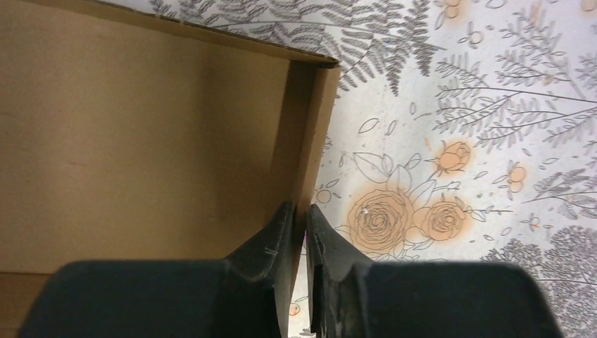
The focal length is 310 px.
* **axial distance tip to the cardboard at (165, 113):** 3.4 cm
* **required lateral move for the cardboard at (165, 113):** left
